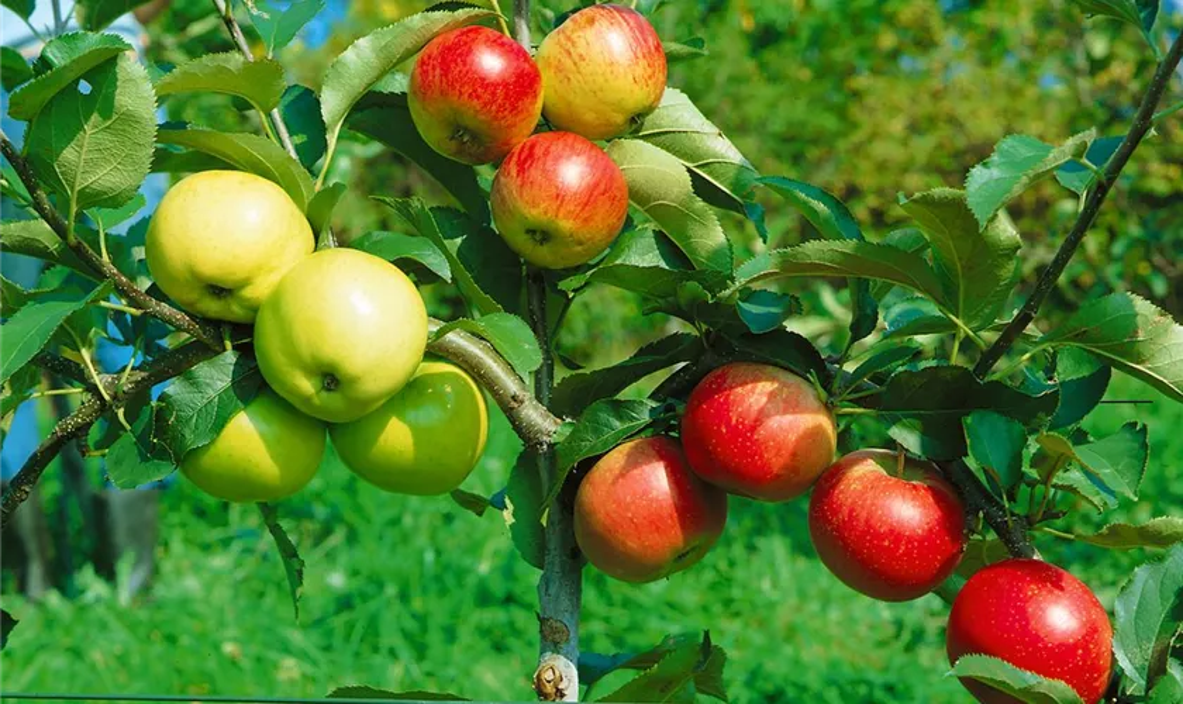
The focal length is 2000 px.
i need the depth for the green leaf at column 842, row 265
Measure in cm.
roughly 84.6 cm

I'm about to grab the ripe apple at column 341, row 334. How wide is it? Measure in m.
roughly 0.074 m

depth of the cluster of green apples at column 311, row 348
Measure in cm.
roughly 83.7 cm

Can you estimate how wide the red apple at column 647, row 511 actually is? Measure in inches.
roughly 2.7 in

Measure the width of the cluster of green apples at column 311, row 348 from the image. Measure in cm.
roughly 17.4 cm

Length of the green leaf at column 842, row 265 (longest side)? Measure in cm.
roughly 8.2 cm

